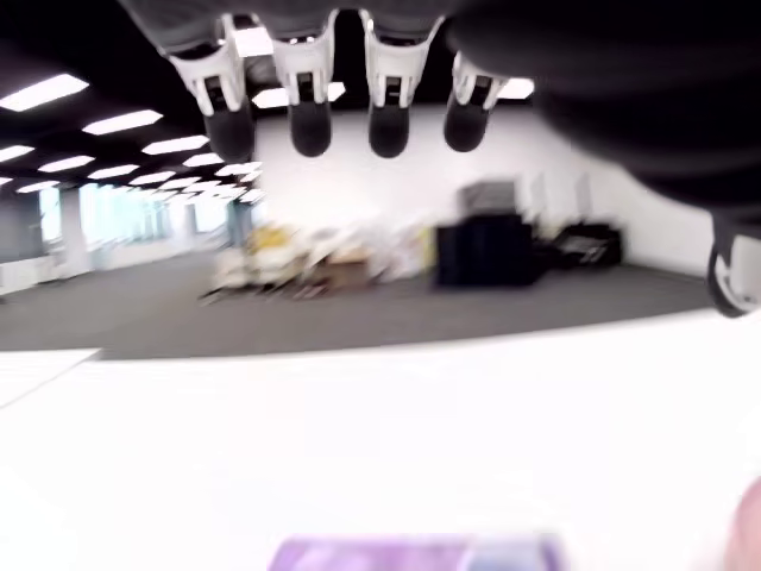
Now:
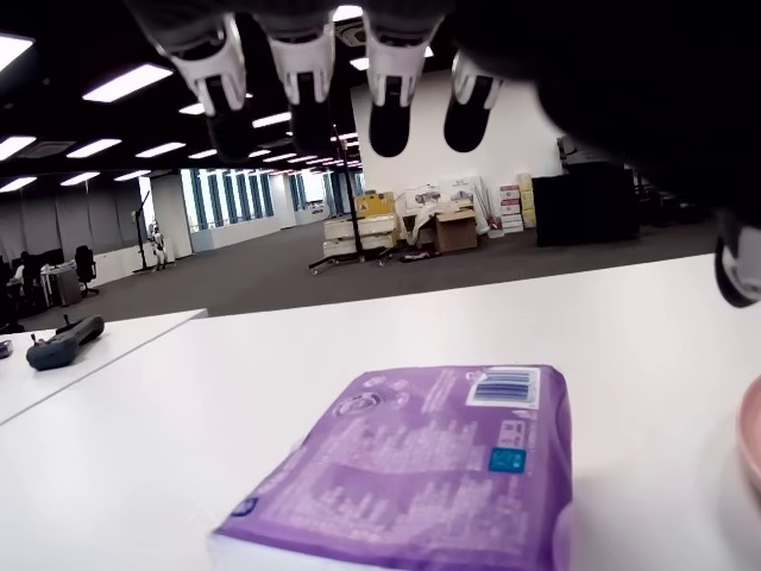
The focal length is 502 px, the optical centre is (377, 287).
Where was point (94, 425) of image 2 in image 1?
out of view
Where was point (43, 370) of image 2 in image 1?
out of view
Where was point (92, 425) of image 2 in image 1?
out of view
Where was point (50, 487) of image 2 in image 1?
out of view
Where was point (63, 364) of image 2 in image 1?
out of view
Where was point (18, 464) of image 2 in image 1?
out of view
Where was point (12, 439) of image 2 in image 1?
out of view
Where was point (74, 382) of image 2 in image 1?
out of view
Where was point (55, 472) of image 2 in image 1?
out of view
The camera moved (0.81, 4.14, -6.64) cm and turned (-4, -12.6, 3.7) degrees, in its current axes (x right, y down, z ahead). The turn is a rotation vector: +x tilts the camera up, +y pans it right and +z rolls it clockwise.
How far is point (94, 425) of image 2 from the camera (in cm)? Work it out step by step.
Same point in image 1: out of view, so can't triangulate
Estimated depth ~ 36.3 cm
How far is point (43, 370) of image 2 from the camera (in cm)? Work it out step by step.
Same point in image 1: out of view, so can't triangulate
Estimated depth ~ 55.9 cm
